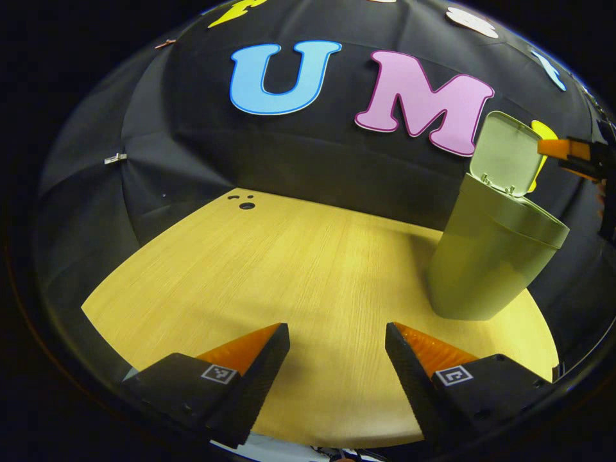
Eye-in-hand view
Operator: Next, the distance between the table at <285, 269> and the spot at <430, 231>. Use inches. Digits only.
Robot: 21.8
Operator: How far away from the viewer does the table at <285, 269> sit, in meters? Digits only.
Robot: 0.447
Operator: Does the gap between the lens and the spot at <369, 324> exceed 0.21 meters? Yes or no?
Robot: yes
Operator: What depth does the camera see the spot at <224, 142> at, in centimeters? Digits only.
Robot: 63.3
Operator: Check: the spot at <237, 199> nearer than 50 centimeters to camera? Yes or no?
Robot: no
